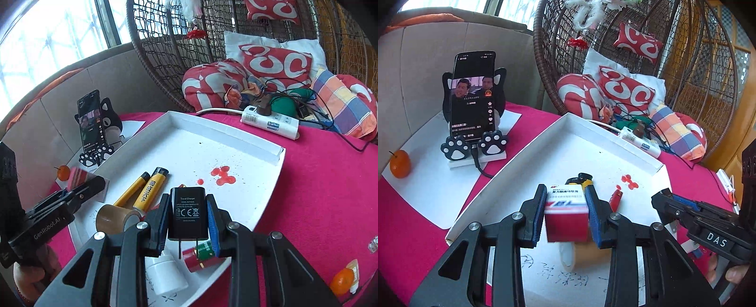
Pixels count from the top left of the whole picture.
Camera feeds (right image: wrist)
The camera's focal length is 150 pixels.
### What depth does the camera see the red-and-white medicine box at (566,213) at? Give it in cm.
About 9.3 centimeters from the camera.

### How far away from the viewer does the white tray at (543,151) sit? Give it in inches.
It's roughly 9.7 inches from the lens.

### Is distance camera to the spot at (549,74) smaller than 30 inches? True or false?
true

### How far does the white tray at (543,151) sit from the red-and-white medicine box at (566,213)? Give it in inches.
Straight line: 6.4 inches.

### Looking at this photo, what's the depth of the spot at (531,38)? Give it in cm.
Roughly 58.7 centimeters.

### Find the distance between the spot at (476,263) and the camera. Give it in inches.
I'd say 1.7 inches.

